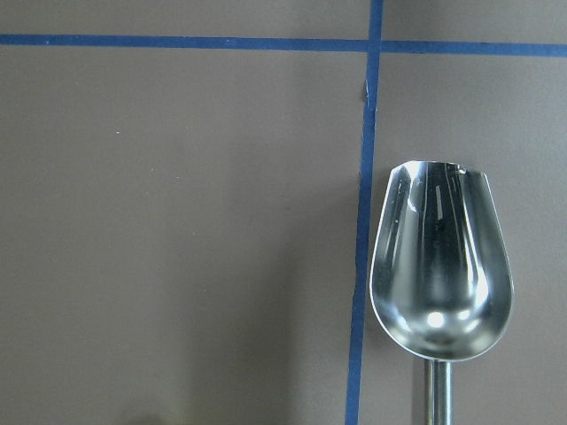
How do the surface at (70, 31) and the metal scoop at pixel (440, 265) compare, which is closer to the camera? The metal scoop at pixel (440, 265)
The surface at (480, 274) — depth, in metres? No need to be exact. About 0.30 metres
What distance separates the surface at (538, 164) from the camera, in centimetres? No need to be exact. About 32 centimetres
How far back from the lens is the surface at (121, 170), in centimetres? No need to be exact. About 35 centimetres
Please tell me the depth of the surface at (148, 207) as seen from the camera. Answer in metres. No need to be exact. About 0.35 metres
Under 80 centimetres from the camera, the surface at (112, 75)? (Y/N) Y
